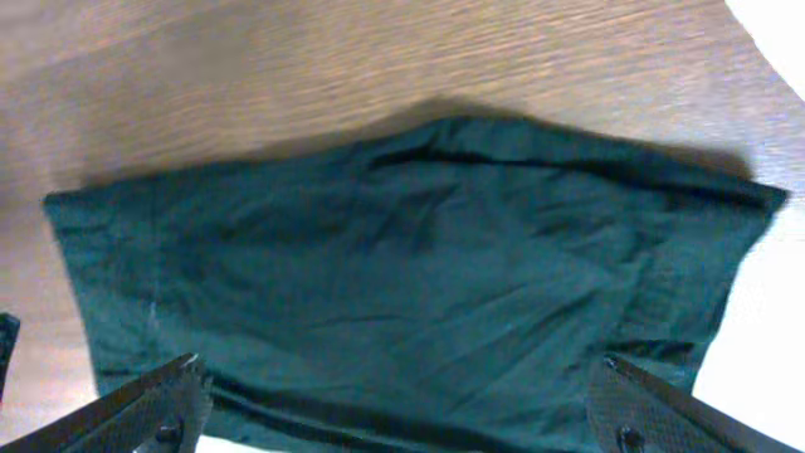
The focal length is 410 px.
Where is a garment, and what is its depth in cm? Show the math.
Location: (400, 278)
Edge pixels: (73, 285), (730, 285)
Size in pixels = 730 - 73 = 657 px
Actual size ≈ 55.7 cm
Distance = focal length * actual size / size in pixels = 410 * 55.7 / 657 = 34.8 cm
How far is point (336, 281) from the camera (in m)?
0.338
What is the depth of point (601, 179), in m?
0.261
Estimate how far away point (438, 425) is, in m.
0.349
